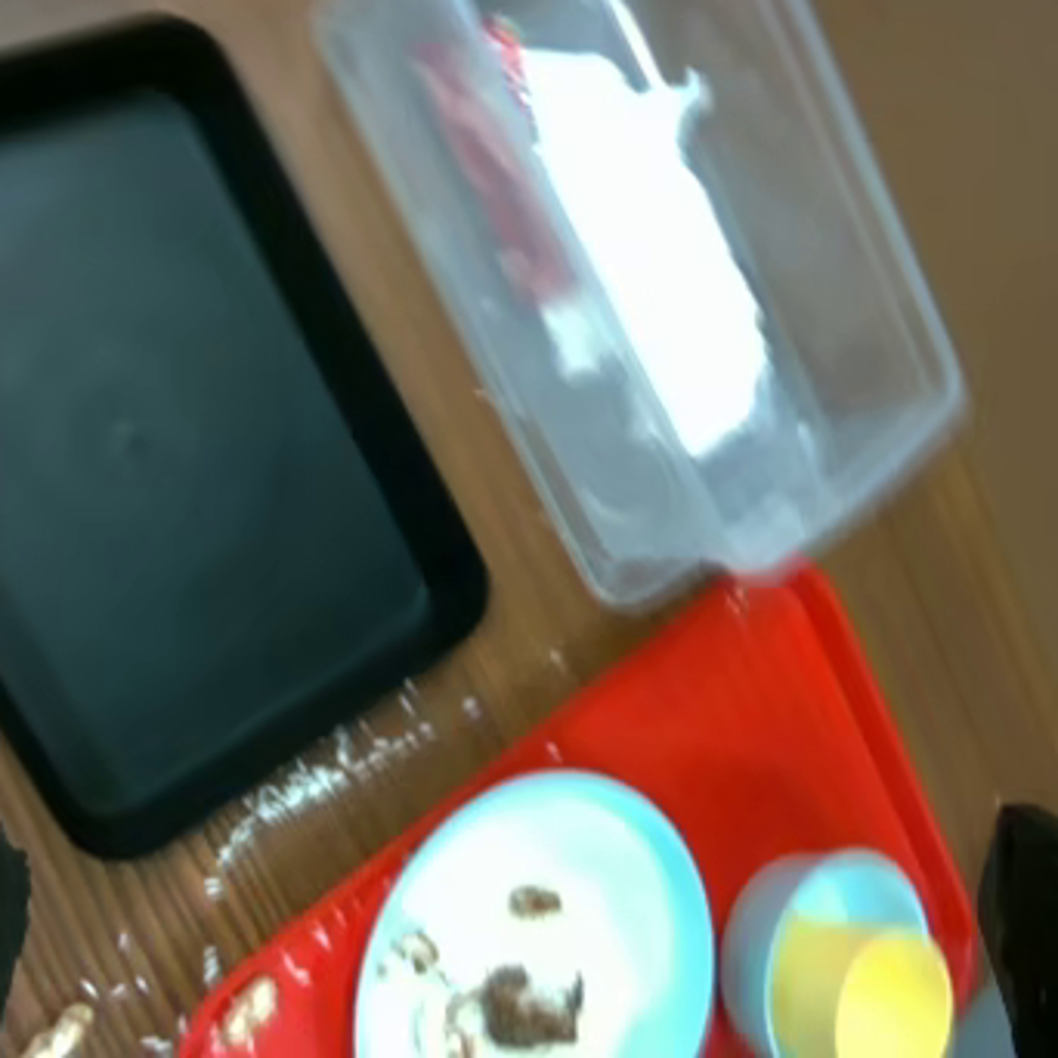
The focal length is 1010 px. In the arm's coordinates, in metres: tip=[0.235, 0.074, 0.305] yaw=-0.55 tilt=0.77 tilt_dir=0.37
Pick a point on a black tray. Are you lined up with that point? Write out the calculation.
Black tray: at (38, 283)
Going straight down, the gripper lands at: (57, 692)
Error right in the image ≈ -0.016 m
Error up in the image ≈ 0.154 m
Image right, in the arm's axes = (cos(yaw), sin(yaw)) = (cos(-0.55), sin(-0.55)) = (0.853, -0.523)
Image up, in the arm's axes = (-sin(yaw), cos(yaw)) = (0.523, 0.853)
Move = error right * image right + error up * image up = -0.016 * (0.853, -0.523) + 0.154 * (0.523, 0.853) = (0.067, 0.140) m
New position = tip + move = (0.235, 0.074) + (0.067, 0.140) = (0.302, 0.214) m
Length of the move = sqrt(0.067^2 + 0.140^2) = 0.155 m
Lined up (within 0.02 m)? 0.155 >= 0.02, so no
